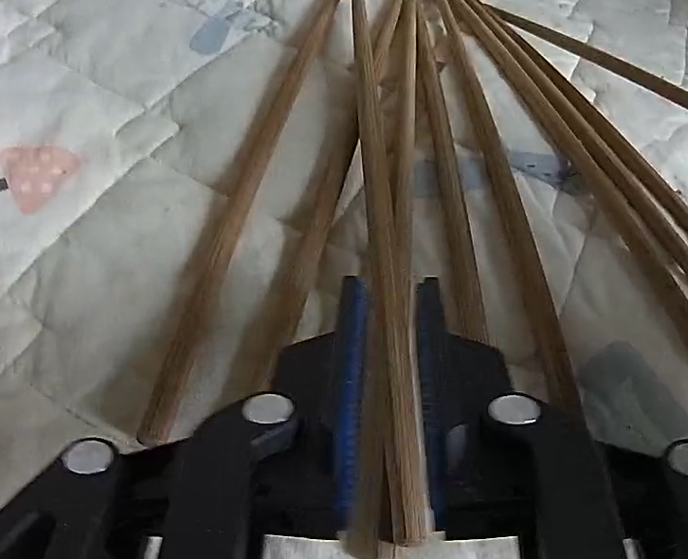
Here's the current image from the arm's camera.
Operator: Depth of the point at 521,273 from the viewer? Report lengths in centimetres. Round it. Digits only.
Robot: 17
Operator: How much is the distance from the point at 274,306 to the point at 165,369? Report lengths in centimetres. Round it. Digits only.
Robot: 3
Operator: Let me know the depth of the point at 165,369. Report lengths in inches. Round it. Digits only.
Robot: 5
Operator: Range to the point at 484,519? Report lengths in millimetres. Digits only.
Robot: 75
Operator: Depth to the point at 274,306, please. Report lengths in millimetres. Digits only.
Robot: 155
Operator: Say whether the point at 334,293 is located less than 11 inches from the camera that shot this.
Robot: yes
